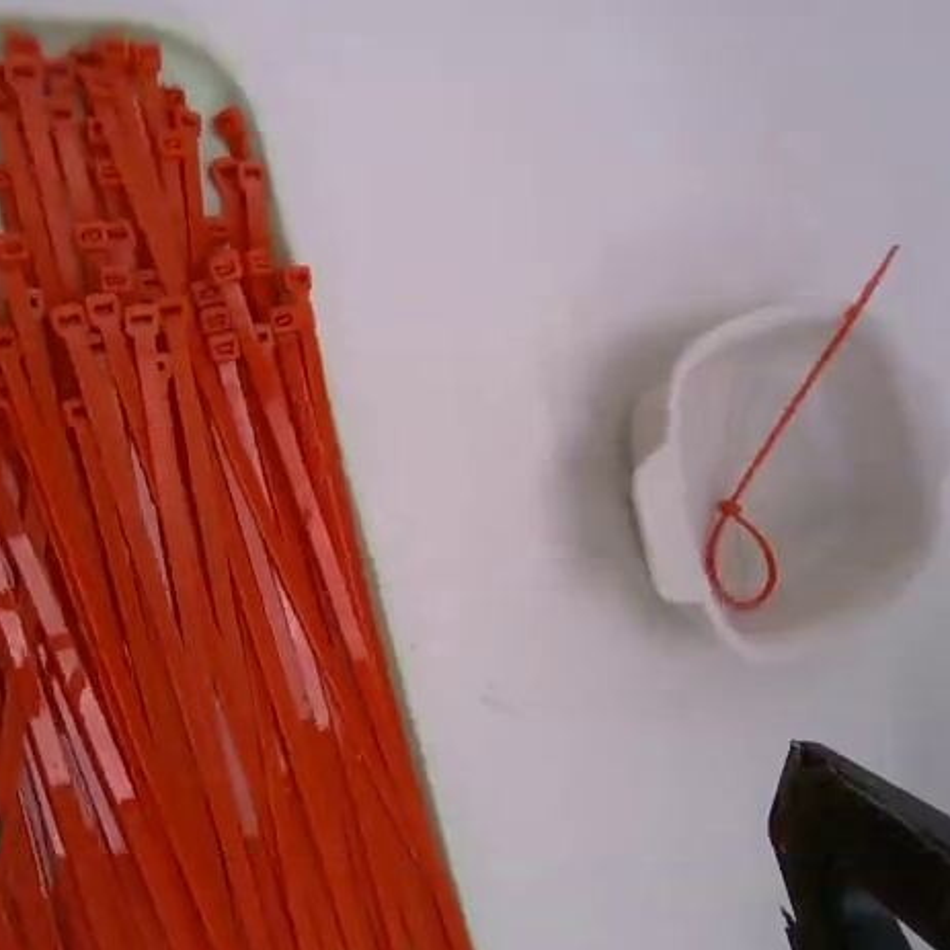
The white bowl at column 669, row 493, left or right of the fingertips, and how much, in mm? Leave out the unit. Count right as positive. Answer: +110
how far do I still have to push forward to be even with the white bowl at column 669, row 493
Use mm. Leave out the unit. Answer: 203
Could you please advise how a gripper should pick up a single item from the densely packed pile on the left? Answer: Pinch one by its raised head end and pull it out slowly so the others aren't dragged along.
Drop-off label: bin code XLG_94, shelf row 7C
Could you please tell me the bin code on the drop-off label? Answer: XLG_94
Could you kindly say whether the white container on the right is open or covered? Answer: It is open, with no lid on it.
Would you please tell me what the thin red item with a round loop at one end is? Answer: It is a plastic cable tie.
